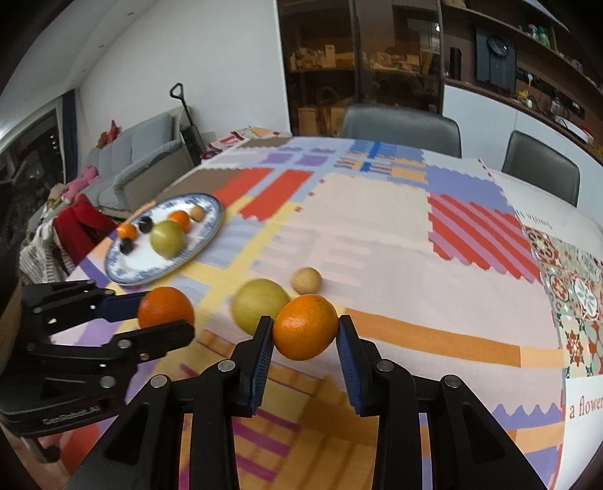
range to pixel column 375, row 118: 0.578 m
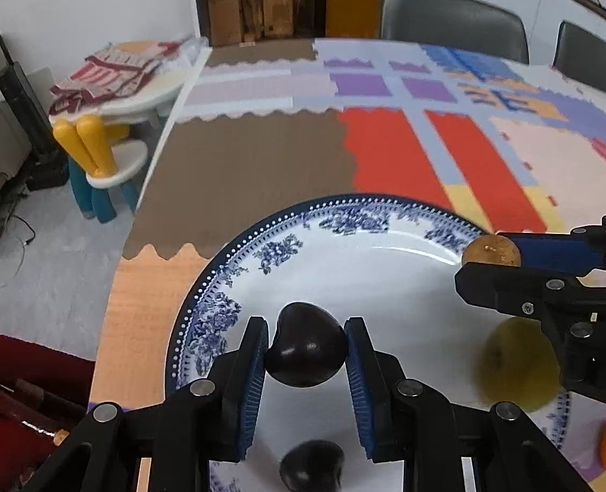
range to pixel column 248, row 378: 0.084 m
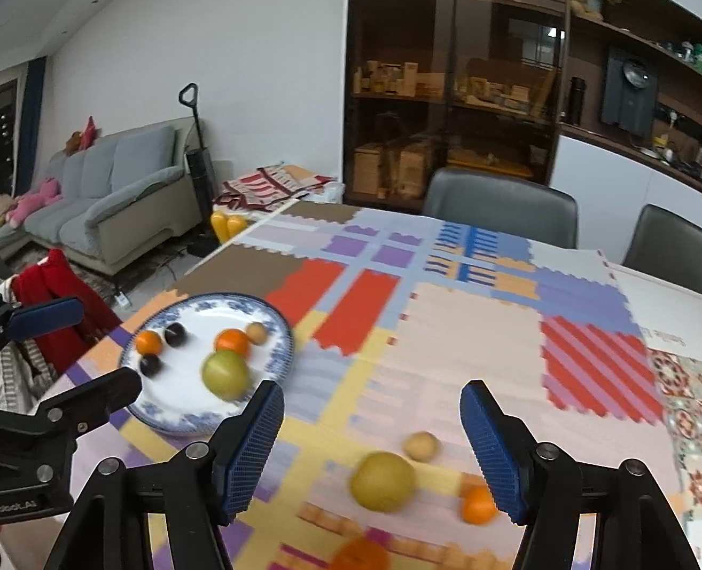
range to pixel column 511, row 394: 0.308 m
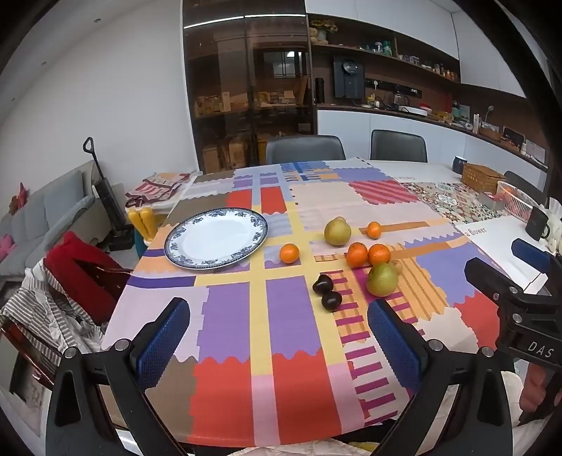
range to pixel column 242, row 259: 0.359 m
